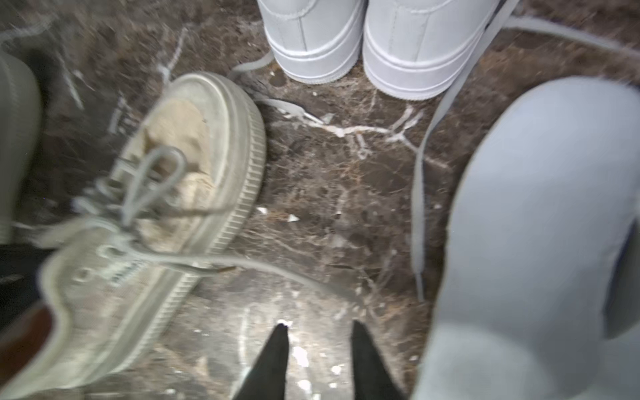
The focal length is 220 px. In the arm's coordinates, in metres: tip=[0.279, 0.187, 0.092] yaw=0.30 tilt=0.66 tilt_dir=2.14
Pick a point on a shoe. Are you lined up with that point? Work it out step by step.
Shoe: at (314, 29)
Where the gripper would land if lowered vertically: (339, 295)
Offset right in the picture ~ -0.008 m
Offset up in the picture ~ 0.161 m
Picture right, in the arm's axes = (cos(yaw), sin(yaw)) = (cos(0.30), sin(0.30)) = (0.955, 0.296)
Picture up, in the arm's axes = (-sin(yaw), cos(yaw)) = (-0.296, 0.955)
Move = offset right * picture right + offset up * picture up = -0.008 * (0.955, 0.296) + 0.161 * (-0.296, 0.955) = (-0.055, 0.151) m
Goal = tip + move = (0.279, 0.187) + (-0.055, 0.151) = (0.224, 0.338) m
Length of the move = sqrt((-0.055)**2 + 0.151**2) = 0.161 m
Lined up (within 0.02 m)? 0.161 >= 0.02, so no
